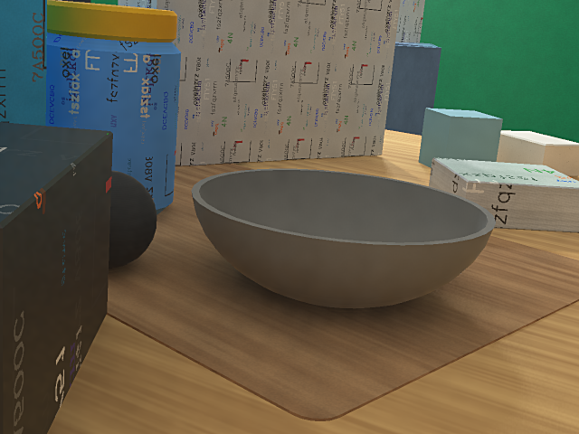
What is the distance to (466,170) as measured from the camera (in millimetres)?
472

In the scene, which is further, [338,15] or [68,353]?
[338,15]

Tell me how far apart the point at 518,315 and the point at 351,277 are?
85mm

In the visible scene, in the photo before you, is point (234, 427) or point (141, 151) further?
point (141, 151)

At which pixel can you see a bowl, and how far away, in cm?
(342,218), 37.1 cm

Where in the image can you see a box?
[513, 193]

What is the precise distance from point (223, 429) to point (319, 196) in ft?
0.59

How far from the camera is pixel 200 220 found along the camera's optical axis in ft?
0.99

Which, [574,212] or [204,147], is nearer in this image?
[574,212]

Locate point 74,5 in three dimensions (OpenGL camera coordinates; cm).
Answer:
(-9.8, 9.6, -36.2)

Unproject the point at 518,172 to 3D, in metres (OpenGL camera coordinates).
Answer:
(0.140, 0.027, -0.482)

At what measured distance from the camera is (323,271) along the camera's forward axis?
26.9 centimetres

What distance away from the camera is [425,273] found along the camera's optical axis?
0.905 feet

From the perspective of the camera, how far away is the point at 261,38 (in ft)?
1.80

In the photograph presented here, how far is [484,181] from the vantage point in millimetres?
444

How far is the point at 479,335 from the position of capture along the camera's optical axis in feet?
0.95

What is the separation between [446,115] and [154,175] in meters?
0.28

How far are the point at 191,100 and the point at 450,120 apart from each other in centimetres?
19.6

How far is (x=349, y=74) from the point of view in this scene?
607 millimetres
